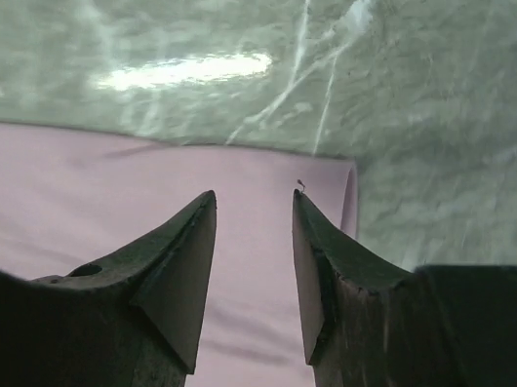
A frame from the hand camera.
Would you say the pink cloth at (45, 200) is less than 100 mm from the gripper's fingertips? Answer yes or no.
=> no
